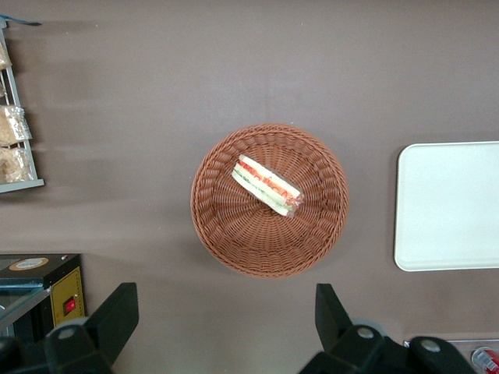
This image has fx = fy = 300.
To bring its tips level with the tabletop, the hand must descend 18 in.
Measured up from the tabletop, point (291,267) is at 2 in.
